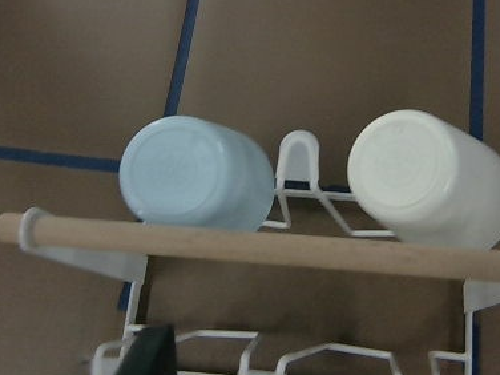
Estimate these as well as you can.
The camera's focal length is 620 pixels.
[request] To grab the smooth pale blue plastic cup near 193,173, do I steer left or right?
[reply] left
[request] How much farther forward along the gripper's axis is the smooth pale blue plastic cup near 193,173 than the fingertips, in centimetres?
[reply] 14.3 centimetres
